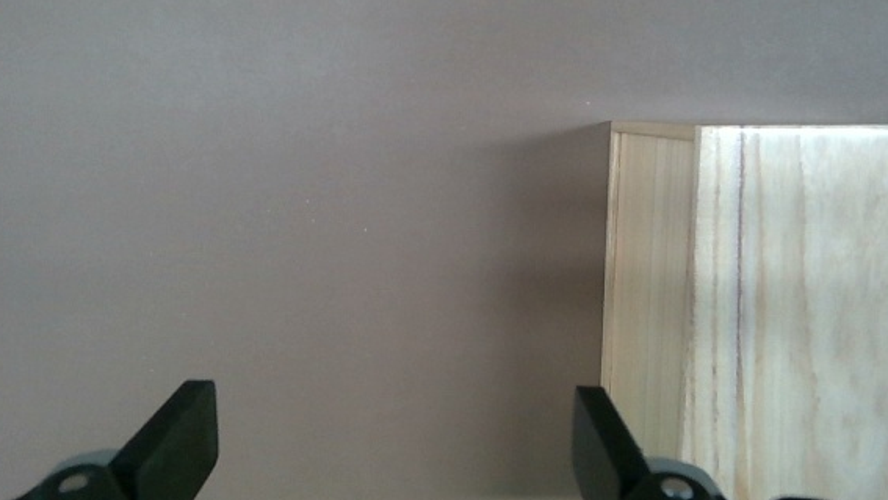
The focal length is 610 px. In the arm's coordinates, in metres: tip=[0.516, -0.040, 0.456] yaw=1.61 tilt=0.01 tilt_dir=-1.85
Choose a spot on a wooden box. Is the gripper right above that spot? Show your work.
Wooden box: at (768, 275)
Where the gripper would land: (428, 214)
Gap right in the picture ≈ 0.238 m
Gap up in the picture ≈ -0.020 m
Picture right, in the arm's axes = (cos(yaw), sin(yaw)) = (cos(1.61), sin(1.61)) = (-0.039, 0.999)
Picture up, in the arm's axes = (-sin(yaw), cos(yaw)) = (-0.999, -0.039)
Move = gap right × picture right + gap up × picture up = 0.238 × (-0.039, 0.999) + (-0.020) × (-0.999, -0.039) = (0.011, 0.239) m
Target = tip + move = (0.516, -0.040) + (0.011, 0.239) = (0.527, 0.199) m
Distance to move = √(0.011² + 0.239²) = 0.239 m
Lined up (within 0.02 m)? 0.239 ≥ 0.02, so no
